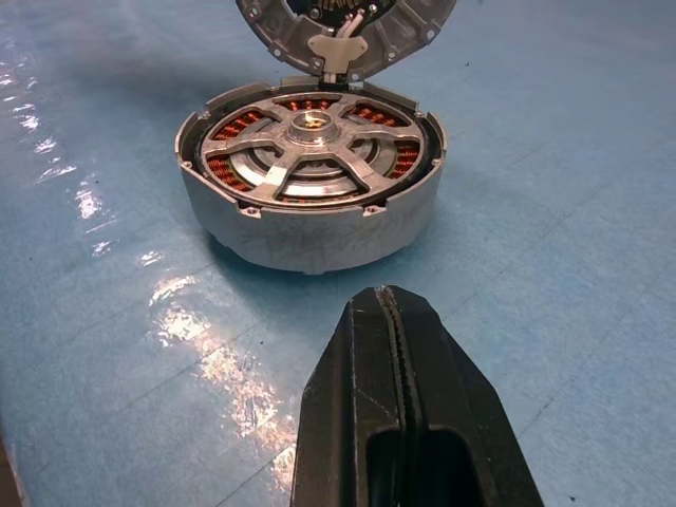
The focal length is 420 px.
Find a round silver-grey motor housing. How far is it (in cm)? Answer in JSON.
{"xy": [313, 180], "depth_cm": 14.4}
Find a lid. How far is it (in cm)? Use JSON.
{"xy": [339, 41], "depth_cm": 17.6}
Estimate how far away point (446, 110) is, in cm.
24.0
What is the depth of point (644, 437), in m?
0.11
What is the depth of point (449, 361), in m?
0.07
